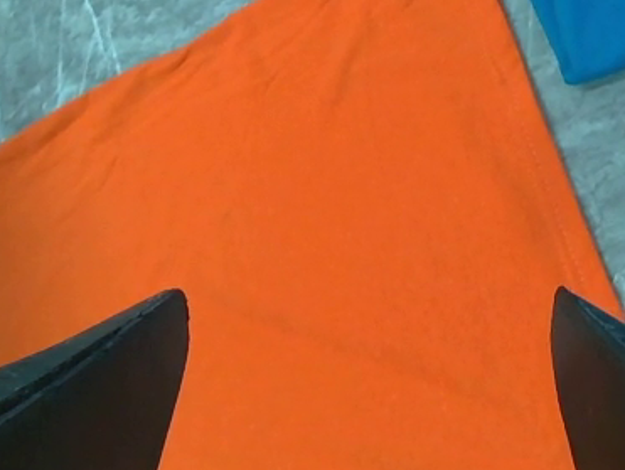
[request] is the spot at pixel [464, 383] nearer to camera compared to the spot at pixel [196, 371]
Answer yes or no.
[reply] Yes
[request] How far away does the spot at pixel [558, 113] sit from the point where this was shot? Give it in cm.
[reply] 32 centimeters
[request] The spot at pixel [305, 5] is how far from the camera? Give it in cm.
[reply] 39 centimeters
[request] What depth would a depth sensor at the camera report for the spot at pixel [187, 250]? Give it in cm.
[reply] 41 centimeters
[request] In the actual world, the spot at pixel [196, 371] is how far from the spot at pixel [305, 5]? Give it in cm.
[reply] 22 centimeters
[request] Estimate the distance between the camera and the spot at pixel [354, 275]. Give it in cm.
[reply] 36 centimeters
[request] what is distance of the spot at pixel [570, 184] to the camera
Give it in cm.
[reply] 31 centimeters
